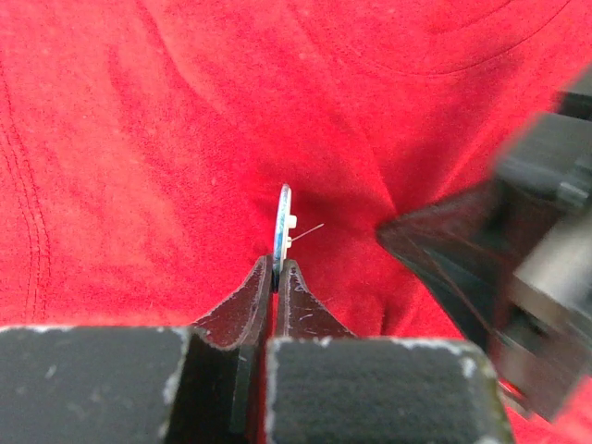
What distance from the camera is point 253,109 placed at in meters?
0.170

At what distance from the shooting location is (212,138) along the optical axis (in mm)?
173

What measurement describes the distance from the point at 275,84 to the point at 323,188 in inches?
2.15

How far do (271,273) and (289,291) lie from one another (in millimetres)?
20

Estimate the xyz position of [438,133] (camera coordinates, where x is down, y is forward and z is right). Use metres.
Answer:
(-0.048, 0.191, 0.076)

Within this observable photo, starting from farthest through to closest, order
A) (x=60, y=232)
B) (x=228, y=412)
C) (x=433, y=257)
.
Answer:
(x=60, y=232) > (x=433, y=257) > (x=228, y=412)

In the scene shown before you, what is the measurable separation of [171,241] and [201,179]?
3.5cm

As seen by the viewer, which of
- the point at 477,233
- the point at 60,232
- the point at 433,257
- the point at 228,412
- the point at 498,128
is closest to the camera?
the point at 228,412

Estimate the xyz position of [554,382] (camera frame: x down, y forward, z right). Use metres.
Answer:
(0.041, 0.092, 0.067)

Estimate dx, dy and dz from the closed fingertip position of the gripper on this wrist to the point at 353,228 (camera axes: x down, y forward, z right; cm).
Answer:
(-1.6, 4.3, 3.7)

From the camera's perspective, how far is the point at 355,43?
0.172 m

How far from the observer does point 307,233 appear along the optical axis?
0.618 ft

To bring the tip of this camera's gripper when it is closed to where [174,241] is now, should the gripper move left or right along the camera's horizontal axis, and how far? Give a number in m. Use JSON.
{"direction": "left", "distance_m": 0.054}

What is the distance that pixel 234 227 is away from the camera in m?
0.182

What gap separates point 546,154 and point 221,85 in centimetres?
13.8

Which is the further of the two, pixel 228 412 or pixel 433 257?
pixel 433 257

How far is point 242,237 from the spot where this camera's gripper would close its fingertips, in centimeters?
4.1

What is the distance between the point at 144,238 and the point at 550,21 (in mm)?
237

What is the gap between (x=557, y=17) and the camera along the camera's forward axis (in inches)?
7.40

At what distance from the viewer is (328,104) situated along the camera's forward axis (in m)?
0.174

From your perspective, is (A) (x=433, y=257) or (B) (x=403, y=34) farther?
(B) (x=403, y=34)

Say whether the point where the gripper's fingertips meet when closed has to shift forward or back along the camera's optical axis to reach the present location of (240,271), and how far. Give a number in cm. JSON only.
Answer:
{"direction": "forward", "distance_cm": 3.6}

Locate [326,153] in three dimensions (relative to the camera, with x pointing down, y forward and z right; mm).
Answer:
(-35, 179, 16)

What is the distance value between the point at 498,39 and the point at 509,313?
0.153 meters

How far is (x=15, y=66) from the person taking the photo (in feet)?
0.514

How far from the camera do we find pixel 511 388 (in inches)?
4.60

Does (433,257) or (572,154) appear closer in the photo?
(572,154)
